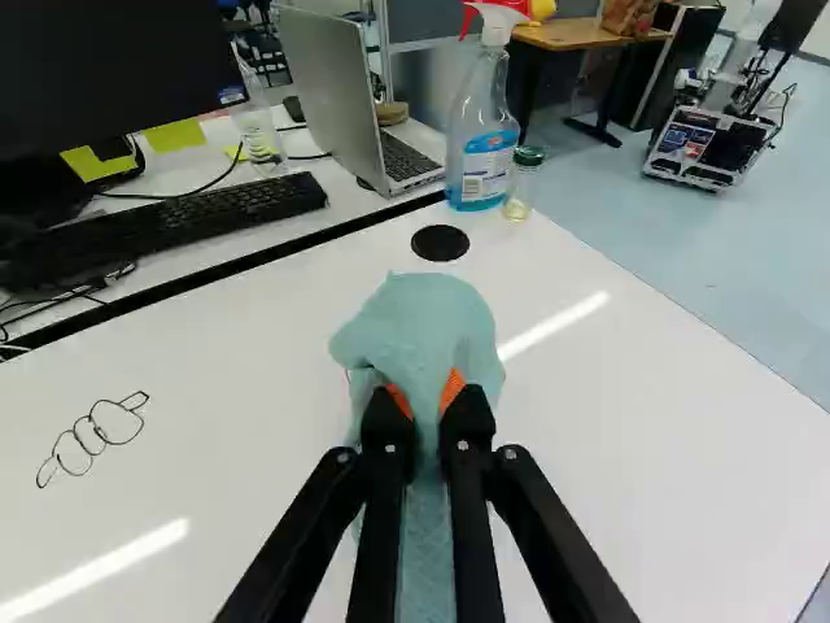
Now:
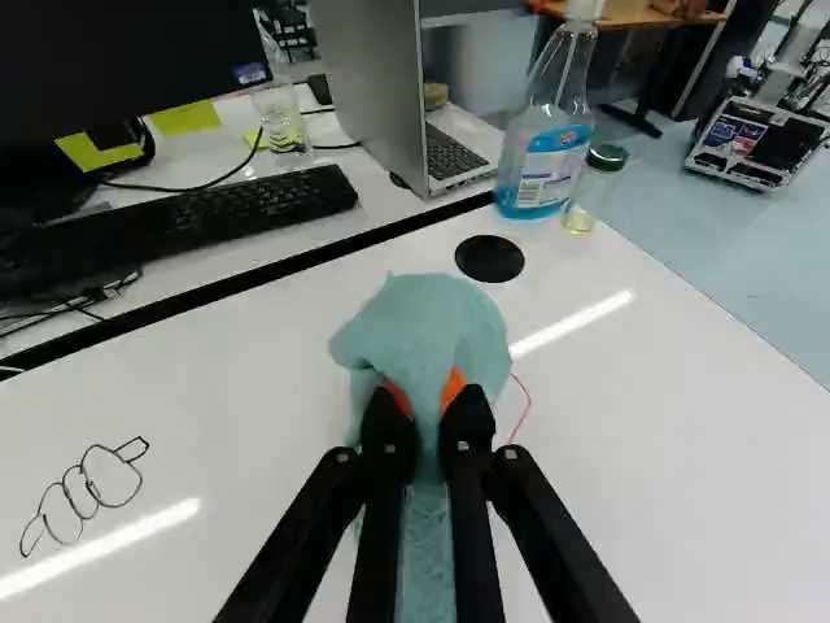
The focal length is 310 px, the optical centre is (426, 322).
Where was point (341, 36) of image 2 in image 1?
[308, 63]
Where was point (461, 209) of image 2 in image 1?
[417, 205]
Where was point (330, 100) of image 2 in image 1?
[302, 118]
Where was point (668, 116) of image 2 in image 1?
[627, 126]
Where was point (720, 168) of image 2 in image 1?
[675, 171]
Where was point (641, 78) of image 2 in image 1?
[600, 93]
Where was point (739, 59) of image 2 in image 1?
[685, 71]
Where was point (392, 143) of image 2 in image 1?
[355, 151]
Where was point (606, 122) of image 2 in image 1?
[567, 134]
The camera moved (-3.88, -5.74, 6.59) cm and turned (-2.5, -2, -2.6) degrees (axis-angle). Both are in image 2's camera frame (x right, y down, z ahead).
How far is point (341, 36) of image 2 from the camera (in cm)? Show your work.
Match in image 1: (308, 63)
Lens distortion: small
Corrected for the turn = (308, 63) rotated by (2.5, 2, 2.6) degrees = (328, 37)
Shift in x = 328 − 341 = -13 px
Pixels from centre = 328 − 426 = -98 px
Depth = (focal length × move right − pixels from centre × move ahead) ÷ shift = (310 × (-3.88) − (-98) × 6.59) ÷ (-13) = (-1202.8 − (-645.82)) ÷ (-13) = -556.98 ÷ (-13) = 42.8 cm
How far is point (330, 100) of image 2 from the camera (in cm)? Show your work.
Match in image 1: (302, 118)
Lens distortion: small
Corrected for the turn = (302, 118) rotated by (2.5, 2, 2.6) degrees = (321, 96)
Shift in x = 321 − 330 = -9 px, too small to triangulate
Estimated depth ≈ 69.1 cm
